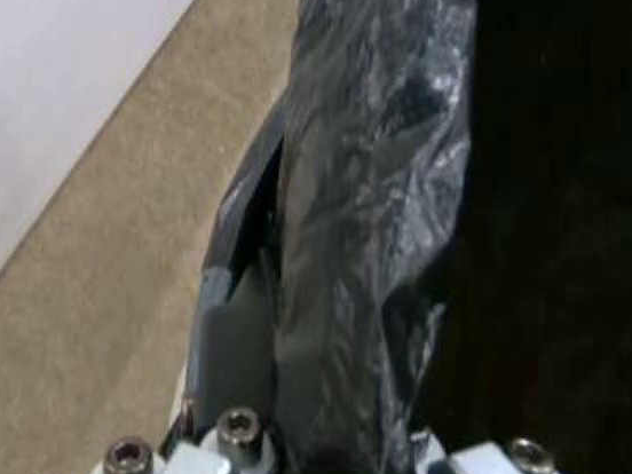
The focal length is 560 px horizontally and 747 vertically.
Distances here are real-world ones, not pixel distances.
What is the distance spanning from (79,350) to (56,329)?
0.028 meters

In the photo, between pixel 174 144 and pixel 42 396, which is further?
pixel 174 144

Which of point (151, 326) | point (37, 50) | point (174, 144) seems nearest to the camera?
point (37, 50)

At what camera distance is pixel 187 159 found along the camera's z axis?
629 mm

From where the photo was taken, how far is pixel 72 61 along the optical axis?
0.507 m

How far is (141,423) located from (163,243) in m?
0.150

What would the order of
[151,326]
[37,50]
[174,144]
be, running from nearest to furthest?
[37,50]
[151,326]
[174,144]

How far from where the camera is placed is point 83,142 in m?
0.570

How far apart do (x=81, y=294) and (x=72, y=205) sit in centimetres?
8.3

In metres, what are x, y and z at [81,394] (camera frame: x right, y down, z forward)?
(-0.211, 0.106, 0.476)

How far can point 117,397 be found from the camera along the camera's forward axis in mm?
484

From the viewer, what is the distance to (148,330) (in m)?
0.523

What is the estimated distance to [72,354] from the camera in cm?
49.0

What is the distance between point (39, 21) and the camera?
443 millimetres

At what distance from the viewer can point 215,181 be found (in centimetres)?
62.7

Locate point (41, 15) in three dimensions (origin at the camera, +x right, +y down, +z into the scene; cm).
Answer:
(-22.5, -13.8, 44.3)

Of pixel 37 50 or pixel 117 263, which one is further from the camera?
pixel 117 263

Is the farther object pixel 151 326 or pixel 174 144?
pixel 174 144

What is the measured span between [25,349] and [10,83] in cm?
18.0

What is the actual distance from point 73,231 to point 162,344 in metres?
0.132

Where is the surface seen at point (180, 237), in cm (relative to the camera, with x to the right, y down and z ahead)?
(-14.4, 0.0, 58.1)

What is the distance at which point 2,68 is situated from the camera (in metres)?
0.414

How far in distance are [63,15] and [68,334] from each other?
216 millimetres
